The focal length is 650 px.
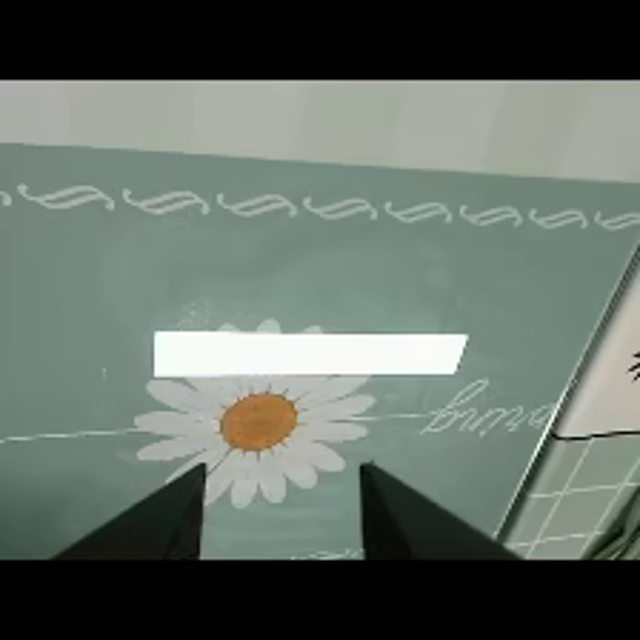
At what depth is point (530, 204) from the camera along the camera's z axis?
31.0cm

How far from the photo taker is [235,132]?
25.0 cm

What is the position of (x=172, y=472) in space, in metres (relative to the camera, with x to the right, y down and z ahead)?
(-0.055, 0.062, 0.347)

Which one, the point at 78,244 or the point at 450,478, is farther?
the point at 450,478

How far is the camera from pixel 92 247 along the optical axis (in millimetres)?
261

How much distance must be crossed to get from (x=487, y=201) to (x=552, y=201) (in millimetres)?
36

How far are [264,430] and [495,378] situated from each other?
138mm

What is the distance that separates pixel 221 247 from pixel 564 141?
16.2 centimetres

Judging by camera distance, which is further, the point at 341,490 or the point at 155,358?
the point at 341,490

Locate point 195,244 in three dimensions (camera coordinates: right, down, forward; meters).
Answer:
(-0.034, -0.047, 0.272)

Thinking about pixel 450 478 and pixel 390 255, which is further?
pixel 450 478

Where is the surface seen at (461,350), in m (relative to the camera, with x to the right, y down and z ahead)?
(0.099, -0.003, 0.354)

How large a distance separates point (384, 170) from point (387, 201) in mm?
15

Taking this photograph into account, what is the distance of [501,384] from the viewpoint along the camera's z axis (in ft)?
1.245

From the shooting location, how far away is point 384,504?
16.6 centimetres

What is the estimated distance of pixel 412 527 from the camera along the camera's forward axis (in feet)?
0.485

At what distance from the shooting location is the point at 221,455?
0.349 meters

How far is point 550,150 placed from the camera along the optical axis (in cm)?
29.6

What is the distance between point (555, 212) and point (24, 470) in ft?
0.937

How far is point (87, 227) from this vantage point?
255mm

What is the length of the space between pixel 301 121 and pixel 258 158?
0.022m
